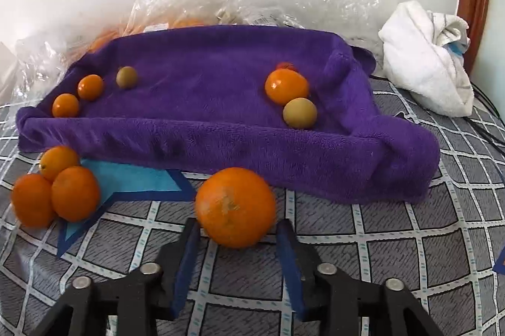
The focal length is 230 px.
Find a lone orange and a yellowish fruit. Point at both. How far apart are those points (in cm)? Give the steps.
Lone orange: pixel (236, 207), depth: about 10.2 cm
Yellowish fruit: pixel (299, 112), depth: about 16.3 cm
Difference in the image plane: about 7.3 cm
Depth difference = 16.3 - 10.2 = 6.1 cm
Total distance = sqrt(difference in the image plane^2 + depth difference^2) = sqrt(7.3^2 + 6.1^2) = 9.5 cm
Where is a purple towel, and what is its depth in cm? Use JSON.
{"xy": [196, 135], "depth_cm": 13.6}
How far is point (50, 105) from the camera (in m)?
0.197
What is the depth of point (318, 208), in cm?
13.3
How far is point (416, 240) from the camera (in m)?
0.108
